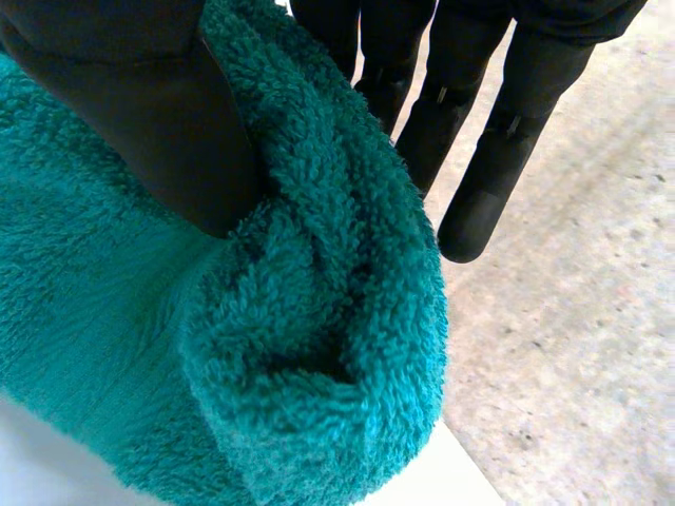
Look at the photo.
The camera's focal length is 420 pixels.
Q: Can you tell how far point column 670, row 353 is from the camera?
A. 40.7 in
B. 19.0 in
A: B
Q: Point column 454, row 275 vs point column 540, row 401, which is nearer the lens?
A. point column 454, row 275
B. point column 540, row 401
A: B
Q: Going by depth from the camera, is point column 467, row 142 the nearer one relative to point column 587, row 424?
A. No
B. Yes
A: A
Q: Q: distance between point column 467, row 142 and point column 480, row 385?
A. 14.4 in
B. 22.5 in
A: A
